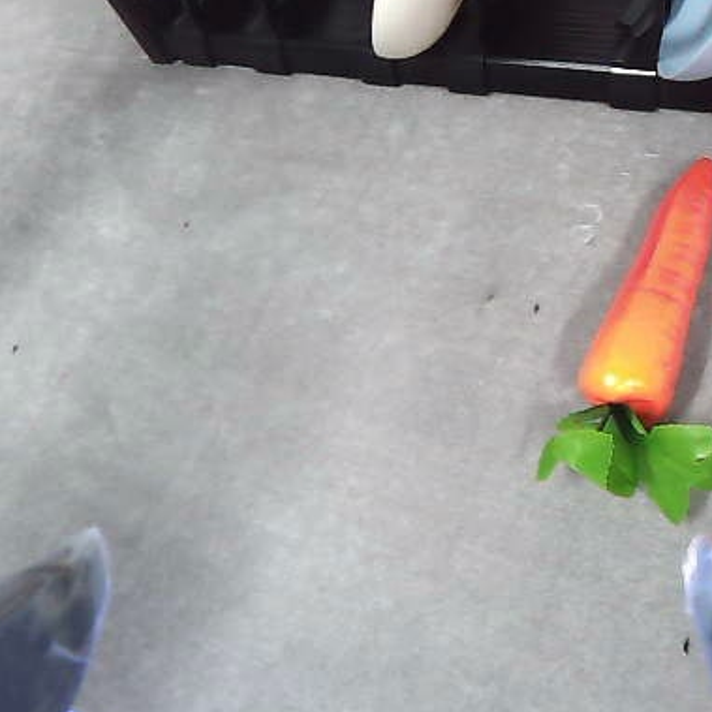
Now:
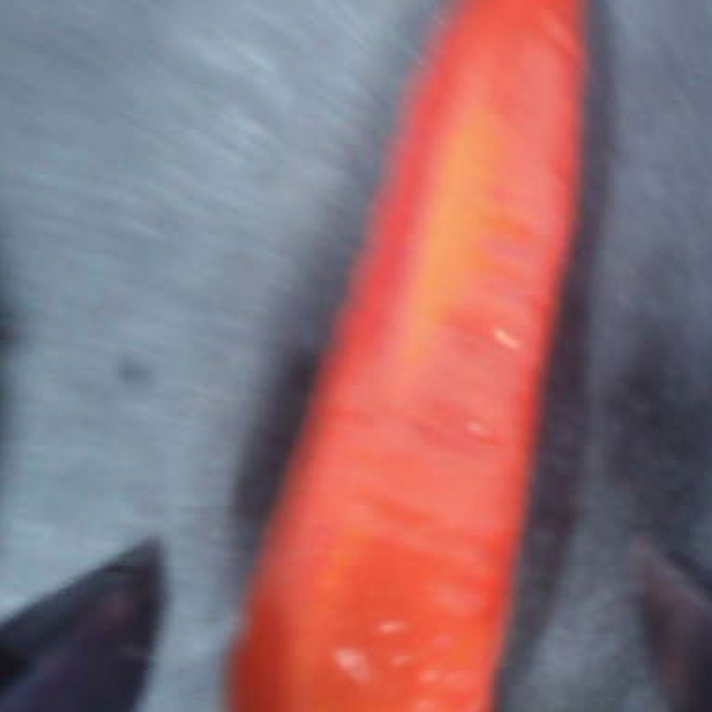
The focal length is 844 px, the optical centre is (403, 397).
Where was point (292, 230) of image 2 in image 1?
[602, 261]
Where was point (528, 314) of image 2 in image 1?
[692, 268]
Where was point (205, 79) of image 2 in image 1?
[574, 213]
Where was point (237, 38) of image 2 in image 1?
[587, 201]
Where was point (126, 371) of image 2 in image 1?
[533, 305]
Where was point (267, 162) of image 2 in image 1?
[595, 239]
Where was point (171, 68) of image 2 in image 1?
[561, 210]
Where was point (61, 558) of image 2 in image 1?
[500, 368]
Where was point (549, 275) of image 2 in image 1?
[700, 261]
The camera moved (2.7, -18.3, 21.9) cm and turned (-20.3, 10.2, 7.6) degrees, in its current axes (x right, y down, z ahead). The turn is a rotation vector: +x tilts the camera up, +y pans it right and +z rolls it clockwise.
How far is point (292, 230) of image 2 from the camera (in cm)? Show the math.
In image 1: (602, 261)
Lens distortion: small
Without the rotation = (602, 261) rotated by (20.3, -10.2, -7.6) degrees = (420, -90)
Shift in y = -90 - 230 = -320 px
Pixels from centre = -90 - 397 = -487 px
Depth = (focal length · move down - pixels from centre · move ahead) / shift = (844 · (-18.3) - (-487) · 21.9) / (-320) = (-15445.2 - (-10665.3)) / (-320) = -4779.9 / (-320) = 14.9 cm
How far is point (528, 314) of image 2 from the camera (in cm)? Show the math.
In image 1: (692, 268)
Lens distortion: small
Without the rotation = (692, 268) rotated by (20.3, -10.2, -7.6) degrees = (516, -89)
Shift in y = -89 - 314 = -403 px
Pixels from centre = -89 - 397 = -486 px
Depth = (focal length · move down - pixels from centre · move ahead) / shift = (844 · (-18.3) - (-486) · 21.9) / (-403) = (-15445.2 - (-10643.4)) / (-403) = -4801.8 / (-403) = 11.9 cm
